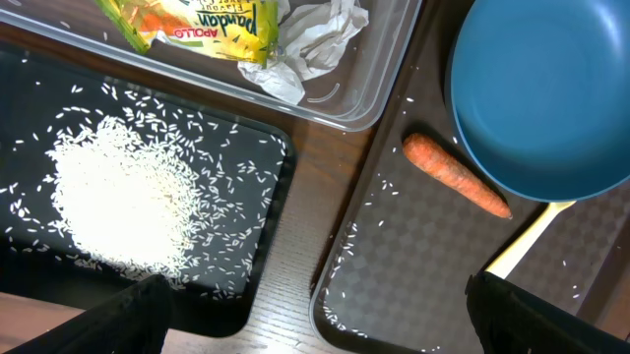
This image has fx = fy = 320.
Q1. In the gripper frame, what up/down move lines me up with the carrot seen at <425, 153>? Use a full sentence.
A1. In gripper coordinates, the vertical correction needed to align with the carrot seen at <425, 153> is 0.029 m down.

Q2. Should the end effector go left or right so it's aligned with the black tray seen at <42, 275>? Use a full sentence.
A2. The black tray seen at <42, 275> is positioned to the gripper's left.

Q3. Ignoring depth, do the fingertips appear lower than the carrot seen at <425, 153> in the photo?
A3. Yes.

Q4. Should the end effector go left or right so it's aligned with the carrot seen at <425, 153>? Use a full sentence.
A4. The carrot seen at <425, 153> is positioned to the gripper's right.

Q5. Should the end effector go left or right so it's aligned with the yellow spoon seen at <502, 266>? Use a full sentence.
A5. The yellow spoon seen at <502, 266> is positioned to the gripper's right.

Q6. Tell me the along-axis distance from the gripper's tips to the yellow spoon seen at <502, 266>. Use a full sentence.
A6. The forward distance from the fingertips along the approach axis to the yellow spoon seen at <502, 266> is 0.174 m.

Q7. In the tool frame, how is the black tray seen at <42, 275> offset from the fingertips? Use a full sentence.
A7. Using the gripper's own axes, the move from the fingertips to the black tray seen at <42, 275> is 0.241 m to the left, 0.128 m down and 0.140 m forward.

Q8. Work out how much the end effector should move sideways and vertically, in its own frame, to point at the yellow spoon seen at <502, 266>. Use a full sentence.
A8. The sideways and vertical offset from the gripper's axis to the yellow spoon seen at <502, 266> is 0.185 m to the right and 0.147 m down.

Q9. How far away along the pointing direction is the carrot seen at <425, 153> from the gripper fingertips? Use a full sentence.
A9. The axial distance from the jaws to the carrot seen at <425, 153> is 0.183 m.

